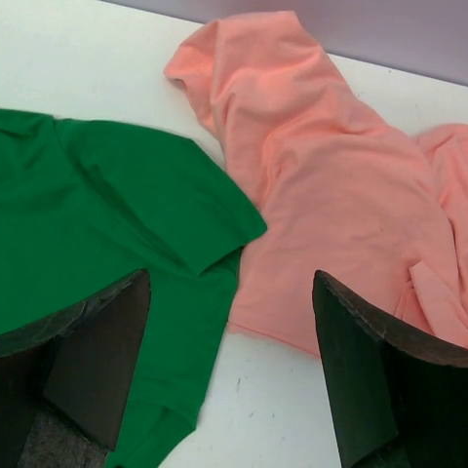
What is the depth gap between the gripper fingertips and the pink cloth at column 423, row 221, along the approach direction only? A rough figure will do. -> 6 inches
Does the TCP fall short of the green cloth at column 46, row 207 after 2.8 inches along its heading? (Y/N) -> Y
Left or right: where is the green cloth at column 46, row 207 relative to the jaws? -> left
